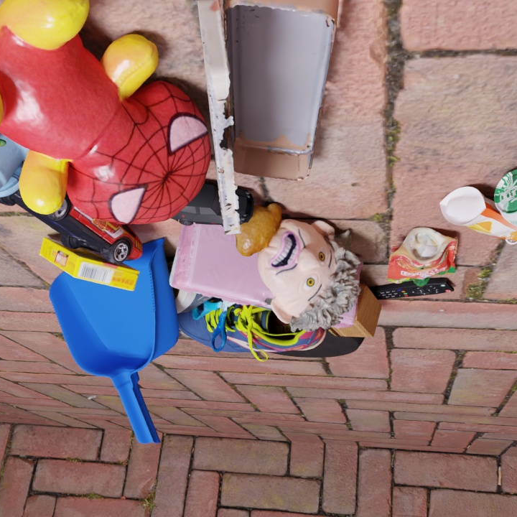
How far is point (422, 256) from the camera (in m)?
0.78
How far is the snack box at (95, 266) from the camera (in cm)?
80.4
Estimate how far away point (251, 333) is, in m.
0.91
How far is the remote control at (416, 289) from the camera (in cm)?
91.0
